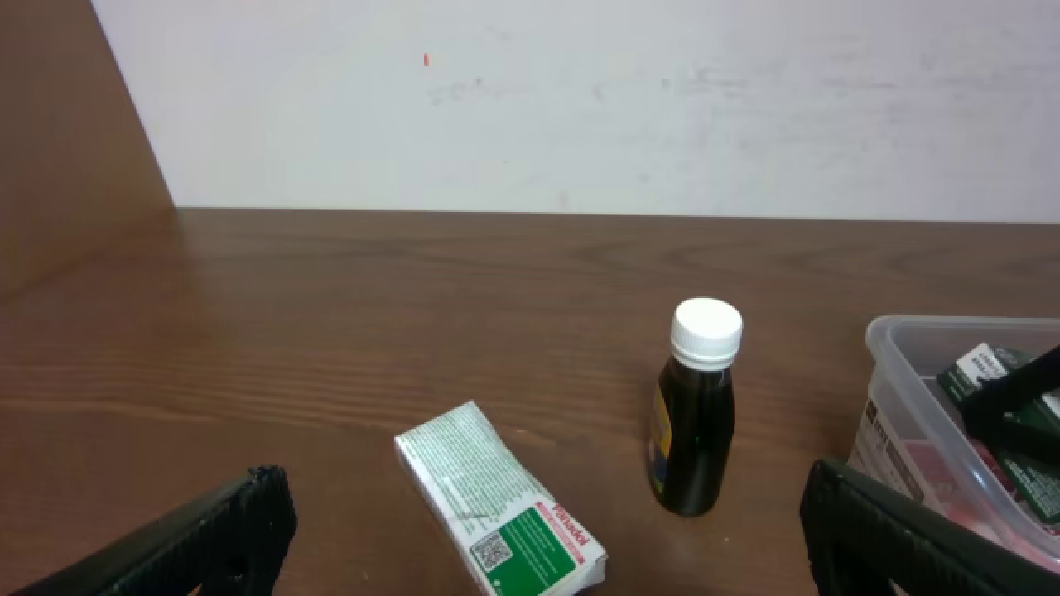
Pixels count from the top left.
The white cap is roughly 2.8 cm across.
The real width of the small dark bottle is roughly 3.6 cm.
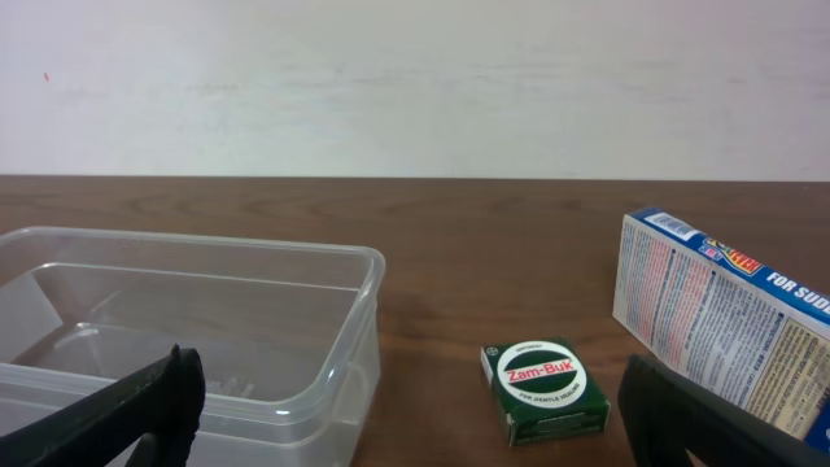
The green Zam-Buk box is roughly 6.4 cm across.
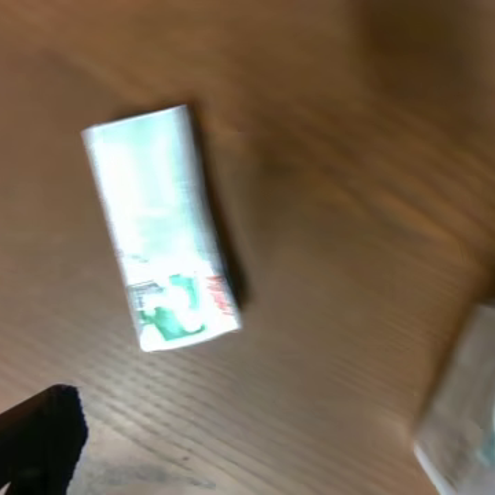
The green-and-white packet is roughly 5.1 cm across.
